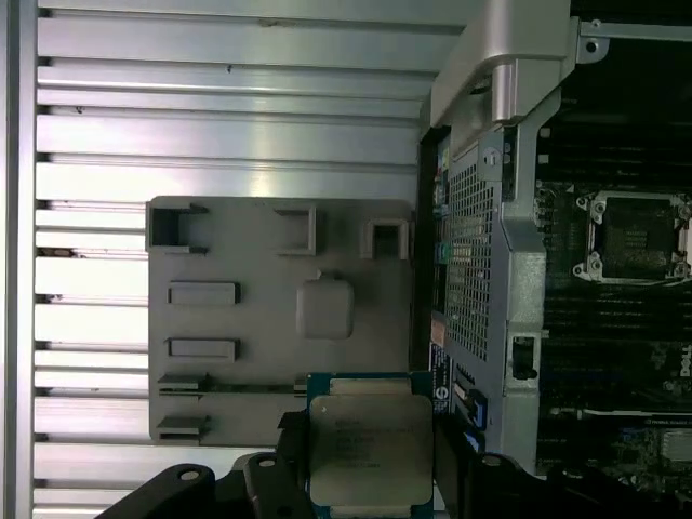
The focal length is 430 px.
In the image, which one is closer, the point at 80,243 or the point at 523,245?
the point at 523,245

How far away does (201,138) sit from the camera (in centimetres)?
35.5

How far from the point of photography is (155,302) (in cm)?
35.1

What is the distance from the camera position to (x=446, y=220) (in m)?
0.312

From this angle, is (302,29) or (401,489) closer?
(401,489)

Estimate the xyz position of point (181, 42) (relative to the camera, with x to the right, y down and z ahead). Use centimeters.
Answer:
(-13.7, -18.5, 35.2)

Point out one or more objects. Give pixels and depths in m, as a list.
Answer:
- socket (638, 239): 0.348 m
- cpu (370, 443): 0.144 m

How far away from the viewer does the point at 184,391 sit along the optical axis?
13.19 inches

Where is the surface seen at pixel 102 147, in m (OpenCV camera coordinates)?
(-0.204, -0.098, 0.354)

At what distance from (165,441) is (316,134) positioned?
0.276 m

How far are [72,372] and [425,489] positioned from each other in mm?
338

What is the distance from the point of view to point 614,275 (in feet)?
1.147

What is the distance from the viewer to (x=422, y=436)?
14.4cm

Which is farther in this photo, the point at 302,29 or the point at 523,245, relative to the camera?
the point at 302,29

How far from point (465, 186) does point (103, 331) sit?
313 millimetres

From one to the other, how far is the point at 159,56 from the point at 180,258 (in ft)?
0.555

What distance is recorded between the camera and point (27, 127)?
351mm

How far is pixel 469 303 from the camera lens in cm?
25.3
